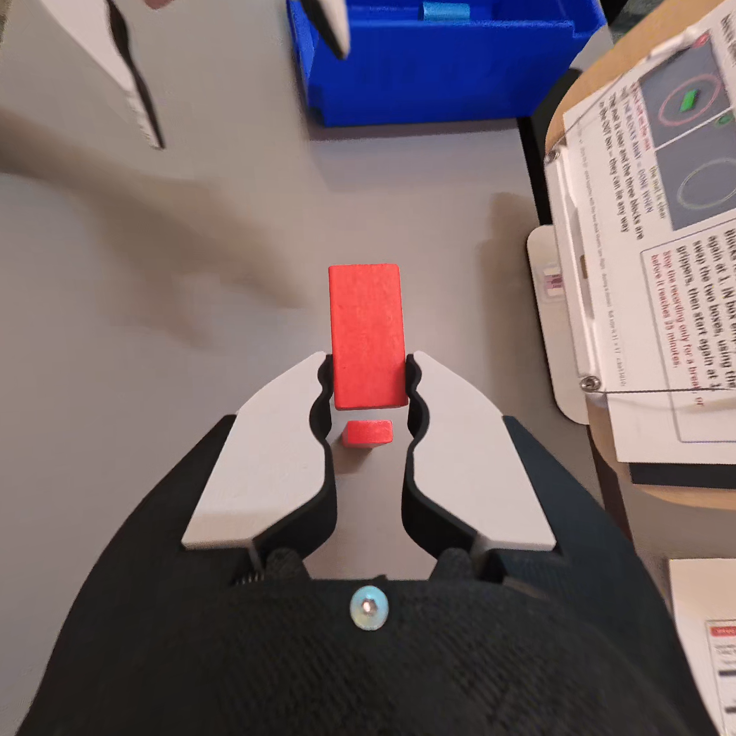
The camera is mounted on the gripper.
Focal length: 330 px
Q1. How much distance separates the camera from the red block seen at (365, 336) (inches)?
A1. Close to 5.4in.

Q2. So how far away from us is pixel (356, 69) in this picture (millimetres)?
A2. Maybe 330mm.

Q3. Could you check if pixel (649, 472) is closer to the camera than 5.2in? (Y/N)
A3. N

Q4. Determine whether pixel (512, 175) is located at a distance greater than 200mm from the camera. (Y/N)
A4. Y

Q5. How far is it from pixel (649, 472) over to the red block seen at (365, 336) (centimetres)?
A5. Around 20.4cm.

